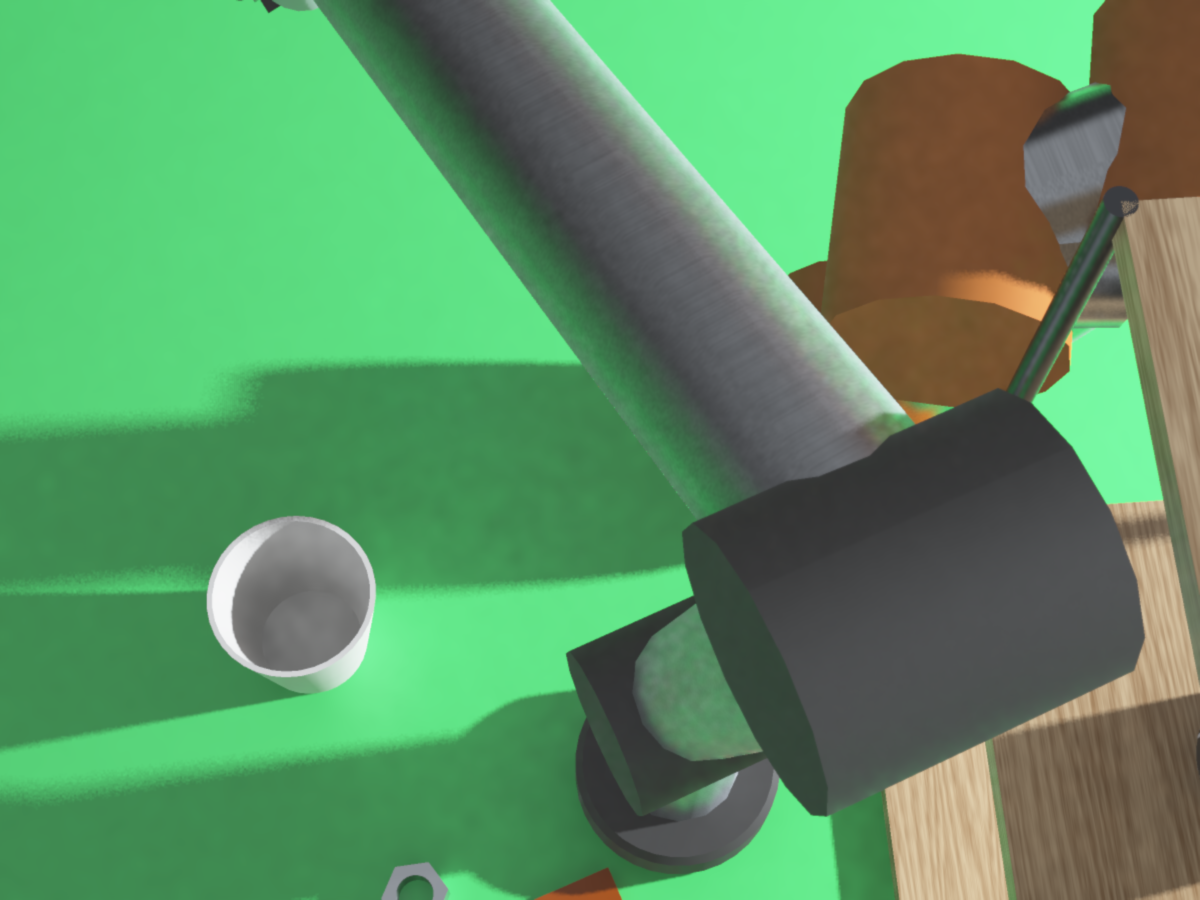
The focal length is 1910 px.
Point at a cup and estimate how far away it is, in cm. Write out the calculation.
Position in the image: (294, 602)
Endpoints: (256, 672), (335, 526)
Apparent span = √((335 - 256)² + (672 - 526)²) = 166 px
True span ≈ 9.6 cm
Depth = focal length · true span / apparent span = 1910 · 9.6 / 166 = 110.5 cm
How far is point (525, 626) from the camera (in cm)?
112.2
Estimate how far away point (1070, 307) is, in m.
0.64
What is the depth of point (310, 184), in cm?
123.3
